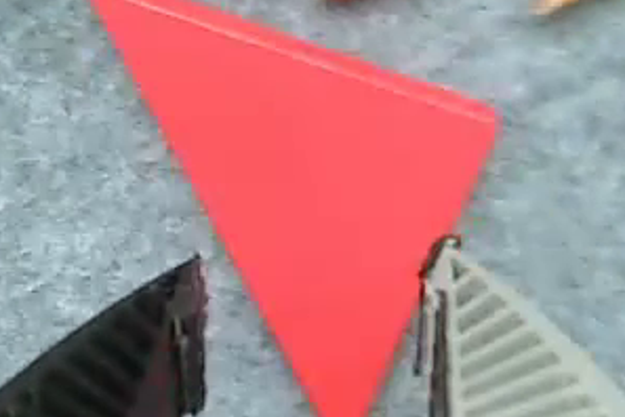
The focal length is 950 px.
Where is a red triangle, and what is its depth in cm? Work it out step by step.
Location: (331, 165)
Opposite edges: (212, 217), (442, 91)
Size in pixels = √((442 - 212)² + (217 - 91)²) = 262 px
Real size ≈ 4.3 cm
Depth = focal length × real size / size in pixels = 950 × 4.3 / 262 = 15.6 cm
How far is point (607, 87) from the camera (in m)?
0.152
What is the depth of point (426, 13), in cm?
15.0
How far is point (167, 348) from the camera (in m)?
0.116
